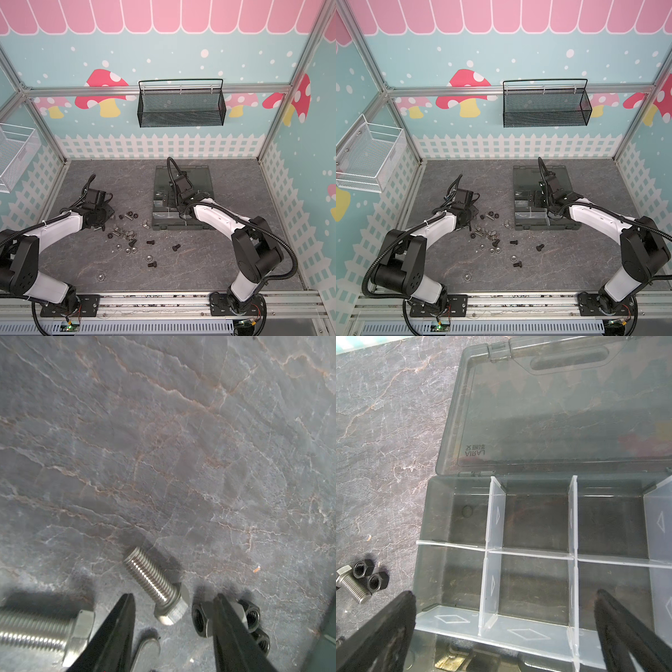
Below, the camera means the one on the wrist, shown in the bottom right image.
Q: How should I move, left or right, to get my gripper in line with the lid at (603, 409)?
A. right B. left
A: A. right
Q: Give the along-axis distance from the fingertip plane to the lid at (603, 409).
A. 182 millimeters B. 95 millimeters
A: A. 182 millimeters
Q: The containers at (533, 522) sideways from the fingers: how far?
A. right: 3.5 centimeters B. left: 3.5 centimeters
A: A. right: 3.5 centimeters
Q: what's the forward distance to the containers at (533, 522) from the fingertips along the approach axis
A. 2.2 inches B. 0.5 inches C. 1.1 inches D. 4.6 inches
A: D. 4.6 inches
